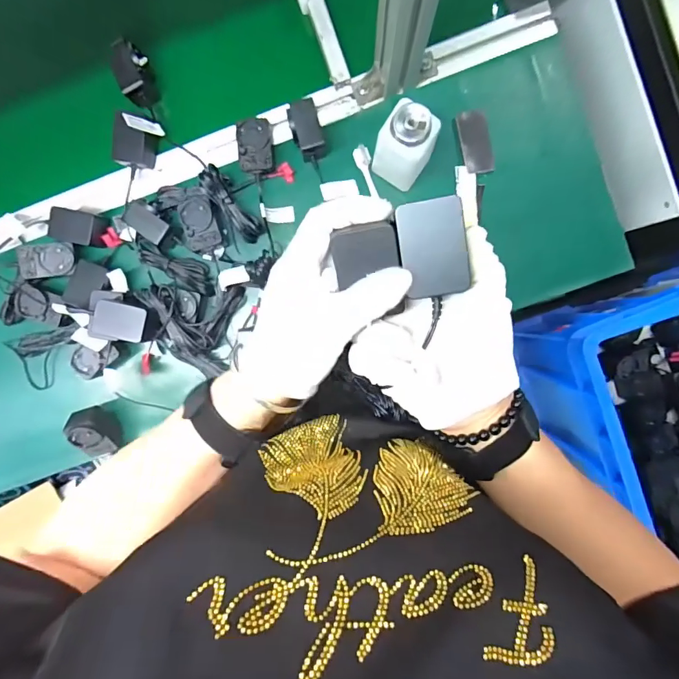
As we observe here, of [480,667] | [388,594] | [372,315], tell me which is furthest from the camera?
[372,315]

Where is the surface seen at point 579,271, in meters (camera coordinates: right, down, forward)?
(0.298, -0.084, 0.524)

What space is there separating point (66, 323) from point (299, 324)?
0.408 m

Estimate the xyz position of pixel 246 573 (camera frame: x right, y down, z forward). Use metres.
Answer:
(-0.041, 0.101, 0.183)

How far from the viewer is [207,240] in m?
0.508

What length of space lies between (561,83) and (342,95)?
0.256 metres

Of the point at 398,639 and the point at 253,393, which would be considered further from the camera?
the point at 253,393

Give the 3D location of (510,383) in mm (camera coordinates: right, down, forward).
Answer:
(112, 28, 275)

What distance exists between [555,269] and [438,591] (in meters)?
0.460

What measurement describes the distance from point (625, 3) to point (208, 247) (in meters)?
0.550

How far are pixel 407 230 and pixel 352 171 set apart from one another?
310mm

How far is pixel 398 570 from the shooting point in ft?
0.623

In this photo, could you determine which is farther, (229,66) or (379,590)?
(229,66)

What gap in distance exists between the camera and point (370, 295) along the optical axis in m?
0.255

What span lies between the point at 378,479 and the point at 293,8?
544 mm

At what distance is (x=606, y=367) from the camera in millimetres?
654

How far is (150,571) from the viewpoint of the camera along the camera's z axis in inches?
7.42

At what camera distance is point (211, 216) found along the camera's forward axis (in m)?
0.498

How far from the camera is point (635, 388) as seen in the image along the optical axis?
25.78 inches

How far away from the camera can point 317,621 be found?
6.72 inches

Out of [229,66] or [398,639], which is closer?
[398,639]

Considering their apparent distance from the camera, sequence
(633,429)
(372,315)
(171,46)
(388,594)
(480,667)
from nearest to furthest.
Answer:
(480,667)
(388,594)
(372,315)
(171,46)
(633,429)

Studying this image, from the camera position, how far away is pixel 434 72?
50.6cm
